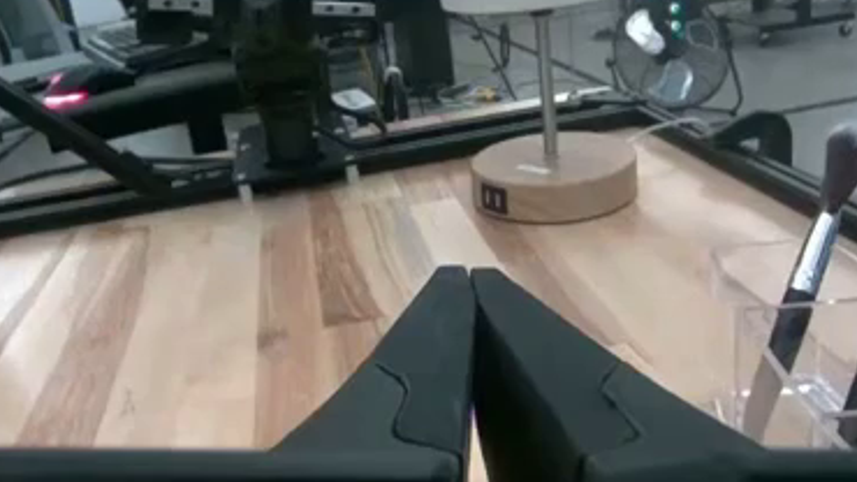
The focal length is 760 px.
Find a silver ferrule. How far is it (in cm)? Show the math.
Position in the image: (814, 260)
Edge pixels: (803, 290), (828, 215)
Size in the image = sqrt((828 - 803)^2 + (290 - 215)^2) = 79 px
True size ≈ 3.5 cm
Depth = focal length * true size / size in the image = 760 * 3.5 / 79 = 33.7 cm
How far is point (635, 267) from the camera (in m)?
0.509
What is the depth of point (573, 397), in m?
0.067
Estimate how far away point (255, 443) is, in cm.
38.6
